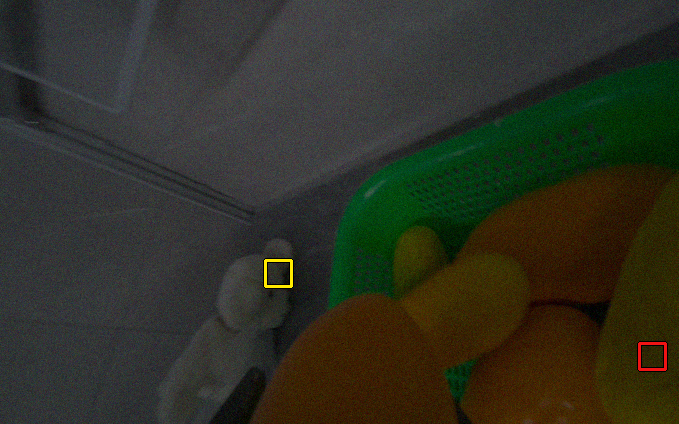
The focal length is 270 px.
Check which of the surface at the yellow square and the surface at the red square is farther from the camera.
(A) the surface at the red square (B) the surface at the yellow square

B

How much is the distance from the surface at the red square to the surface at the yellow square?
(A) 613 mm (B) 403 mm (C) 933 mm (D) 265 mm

B

